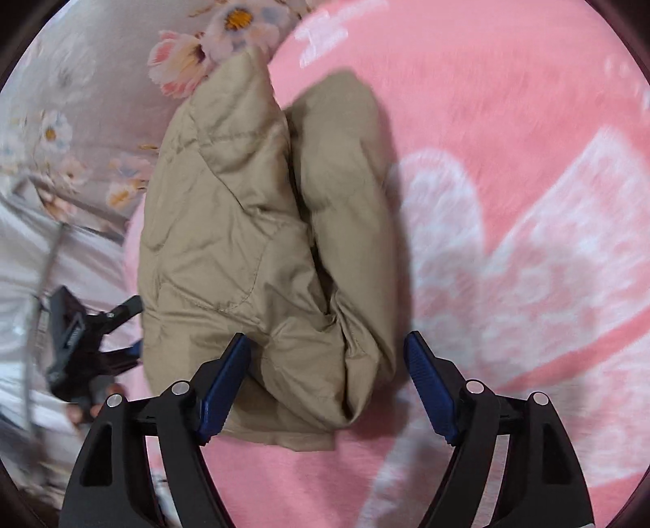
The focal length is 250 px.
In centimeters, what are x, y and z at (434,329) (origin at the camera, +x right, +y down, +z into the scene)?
(4.5, 2.4, 9.7)

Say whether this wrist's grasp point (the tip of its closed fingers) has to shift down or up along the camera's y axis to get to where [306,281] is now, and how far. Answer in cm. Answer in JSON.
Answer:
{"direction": "up", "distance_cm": 3.3}

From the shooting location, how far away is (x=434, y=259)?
0.336 ft

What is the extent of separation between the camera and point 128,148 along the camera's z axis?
534 millimetres

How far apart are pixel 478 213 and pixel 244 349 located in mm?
117

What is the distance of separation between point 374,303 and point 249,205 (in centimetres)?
7.7

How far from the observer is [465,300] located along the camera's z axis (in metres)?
0.090

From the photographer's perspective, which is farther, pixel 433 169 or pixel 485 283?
pixel 433 169

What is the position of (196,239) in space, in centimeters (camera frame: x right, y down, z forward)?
(-7.6, -1.9, 13.2)

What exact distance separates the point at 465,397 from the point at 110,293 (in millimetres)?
1055

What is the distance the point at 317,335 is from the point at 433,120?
13.5 cm

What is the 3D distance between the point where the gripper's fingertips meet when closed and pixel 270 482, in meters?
0.123

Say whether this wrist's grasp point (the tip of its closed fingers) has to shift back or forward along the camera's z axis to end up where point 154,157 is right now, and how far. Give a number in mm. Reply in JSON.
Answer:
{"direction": "forward", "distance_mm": 494}

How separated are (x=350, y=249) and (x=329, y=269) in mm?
13

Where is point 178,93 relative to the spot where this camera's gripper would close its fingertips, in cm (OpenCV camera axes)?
(-38.9, -50.4, 31.4)

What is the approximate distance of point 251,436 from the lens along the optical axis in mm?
113

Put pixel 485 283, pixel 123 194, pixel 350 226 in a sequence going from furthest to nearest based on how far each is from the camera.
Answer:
pixel 123 194
pixel 350 226
pixel 485 283

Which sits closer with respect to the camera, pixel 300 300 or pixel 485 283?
pixel 485 283

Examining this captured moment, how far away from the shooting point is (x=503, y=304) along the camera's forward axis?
0.079 meters

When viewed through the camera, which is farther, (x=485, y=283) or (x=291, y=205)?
(x=291, y=205)

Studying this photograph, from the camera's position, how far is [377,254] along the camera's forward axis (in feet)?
0.333

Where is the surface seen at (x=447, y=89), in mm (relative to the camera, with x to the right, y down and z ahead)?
(77, -118, 117)

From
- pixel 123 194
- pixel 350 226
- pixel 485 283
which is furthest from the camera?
pixel 123 194

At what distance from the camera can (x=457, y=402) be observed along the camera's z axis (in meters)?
0.062

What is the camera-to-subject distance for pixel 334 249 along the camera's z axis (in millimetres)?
111

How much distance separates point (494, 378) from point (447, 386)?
0.028m

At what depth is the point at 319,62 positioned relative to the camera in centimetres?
26.3
